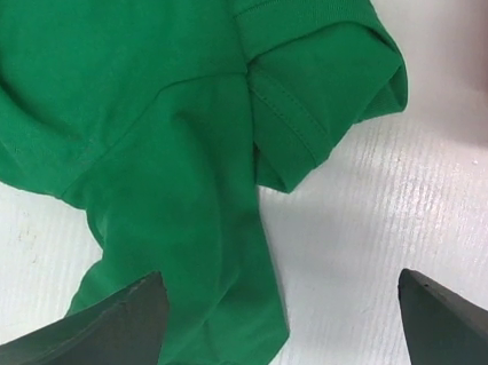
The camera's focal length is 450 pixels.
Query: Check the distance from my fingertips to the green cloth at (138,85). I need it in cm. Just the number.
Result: 9.6
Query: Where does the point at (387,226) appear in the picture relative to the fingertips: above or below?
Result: above
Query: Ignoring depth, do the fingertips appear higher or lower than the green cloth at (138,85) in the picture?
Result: lower
